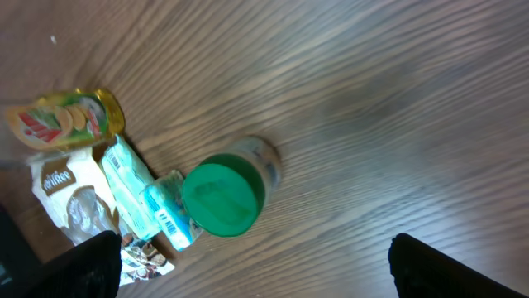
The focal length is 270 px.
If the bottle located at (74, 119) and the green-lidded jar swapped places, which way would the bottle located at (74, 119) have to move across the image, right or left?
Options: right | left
right
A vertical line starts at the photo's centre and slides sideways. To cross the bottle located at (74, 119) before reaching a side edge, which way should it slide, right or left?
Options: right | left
left
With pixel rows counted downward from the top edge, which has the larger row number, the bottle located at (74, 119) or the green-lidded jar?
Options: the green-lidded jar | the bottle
the green-lidded jar
